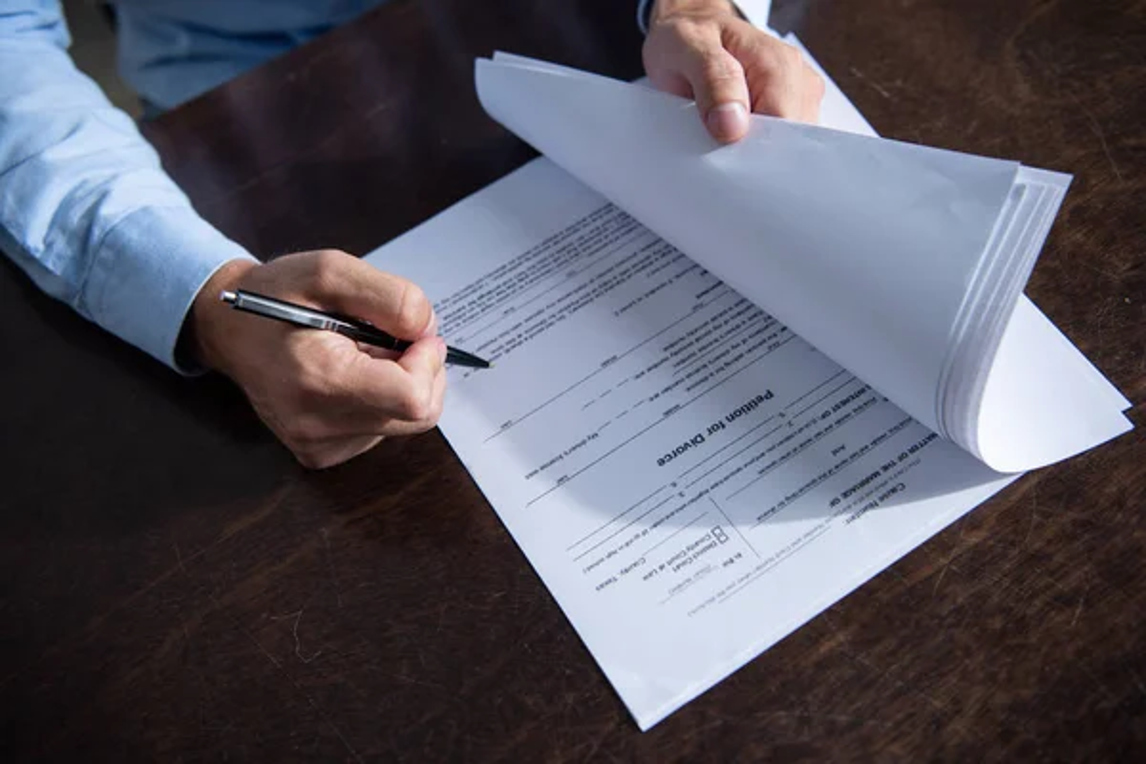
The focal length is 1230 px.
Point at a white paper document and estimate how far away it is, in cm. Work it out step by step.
Location: (696, 409)
Edges: (369, 260), (954, 518)
Span in the image = √((954 - 369)² + (518 - 260)²) = 639 px
Physical span ≈ 27.6 cm
Depth = focal length × physical span / span in the image = 1230 × 27.6 / 639 = 53.1 cm
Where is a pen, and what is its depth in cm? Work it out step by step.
Location: (335, 325)
Edges: (220, 295), (489, 365)
Span in the image = √((489 - 220)² + (365 - 295)²) = 278 px
Physical span ≈ 11.9 cm
Depth = focal length × physical span / span in the image = 1230 × 11.9 / 278 = 52.7 cm
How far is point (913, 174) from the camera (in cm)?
50.4
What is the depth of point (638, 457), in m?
0.53
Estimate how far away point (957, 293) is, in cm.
48.0
